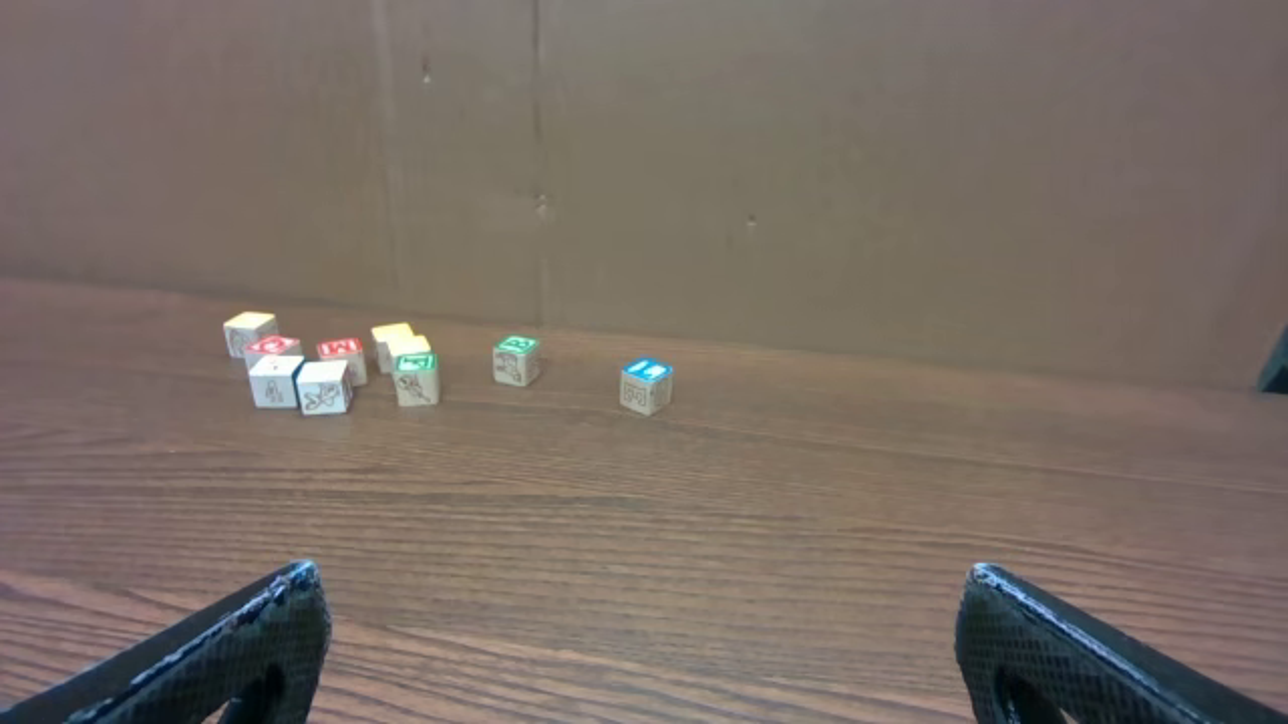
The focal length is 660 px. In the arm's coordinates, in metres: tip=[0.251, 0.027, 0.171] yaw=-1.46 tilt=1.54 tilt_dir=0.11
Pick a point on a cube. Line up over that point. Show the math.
Cube: at (647, 375)
Going straight down, the gripper lands: below the picture
Gap right in the picture ≈ 0.012 m
Gap up in the picture ≈ 0.367 m
Picture right, in the arm's axes = (cos(yaw), sin(yaw)) = (cos(-1.46), sin(-1.46)) = (0.111, -0.994)
Picture up, in the arm's axes = (-sin(yaw), cos(yaw)) = (0.994, 0.111)
Move = gap right × picture right + gap up × picture up = 0.012 × (0.111, -0.994) + 0.367 × (0.994, 0.111) = (0.366, 0.029) m
New position = tip + move = (0.251, 0.027) + (0.366, 0.029) = (0.617, 0.056) m
Distance to move = √(0.366² + 0.029²) = 0.367 m
Lined up to begin with (within 0.02 m)? 0.367 ≥ 0.02, so no
